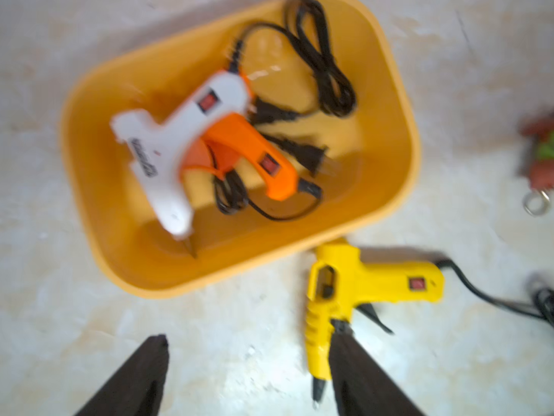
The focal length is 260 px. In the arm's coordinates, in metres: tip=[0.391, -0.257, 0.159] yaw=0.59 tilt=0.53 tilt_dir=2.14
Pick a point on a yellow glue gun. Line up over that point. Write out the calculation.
Yellow glue gun: pixel (347, 283)
Where the gripper would land: (245, 269)
Offset right in the image: about 0.086 m
Offset up in the image: about -0.008 m
Image right, in the arm's axes = (cos(yaw), sin(yaw)) = (cos(0.59), sin(0.59)) = (0.831, 0.556)
Image up, in the arm's axes = (-sin(yaw), cos(yaw)) = (-0.556, 0.831)
Move = offset right * image right + offset up * image up = 0.086 * (0.831, 0.556) + (-0.008) * (-0.556, 0.831) = (0.076, 0.041) m
Target = tip + move = (0.391, -0.257) + (0.076, 0.041) = (0.467, -0.216) m
Distance to move = sqrt(0.076^2 + 0.041^2) = 0.086 m
Lined up to begin with (within 0.02 m)? 0.086 >= 0.02, so no
